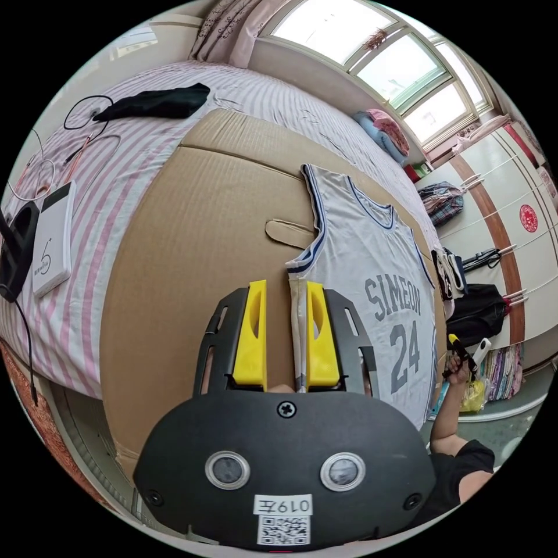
The scene depth at the spot at pixel [340, 224] is 0.29m.
The straight-line distance between the spot at pixel [320, 208] and the spot at pixel [288, 397] is 0.28m.
From where the picture was taken, the spot at pixel [183, 217] is about 0.17m away.
The spot at pixel [269, 244] has a depth from the camera of 0.21m.
